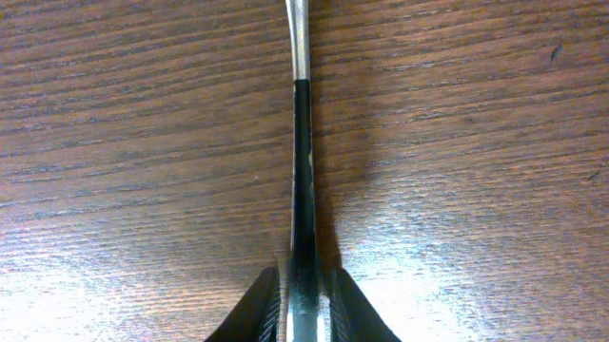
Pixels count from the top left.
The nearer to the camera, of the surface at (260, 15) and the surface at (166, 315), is the surface at (260, 15).
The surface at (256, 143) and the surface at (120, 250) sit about 5.6 cm from each other.
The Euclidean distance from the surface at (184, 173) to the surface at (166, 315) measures 5.0 cm.
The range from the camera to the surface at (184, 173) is 9.1 cm.
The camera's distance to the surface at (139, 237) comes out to 9.6 cm.
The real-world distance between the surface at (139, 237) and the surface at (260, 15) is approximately 7.5 cm.
